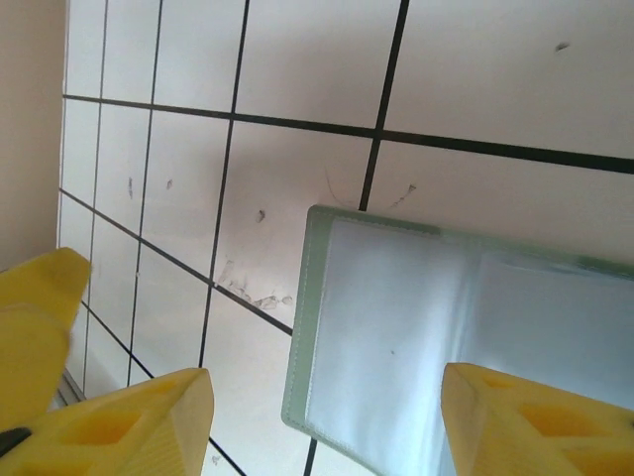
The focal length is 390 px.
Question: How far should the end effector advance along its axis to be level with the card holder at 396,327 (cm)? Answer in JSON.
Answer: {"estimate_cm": 5.6}

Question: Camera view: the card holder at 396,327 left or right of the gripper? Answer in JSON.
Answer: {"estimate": "right"}

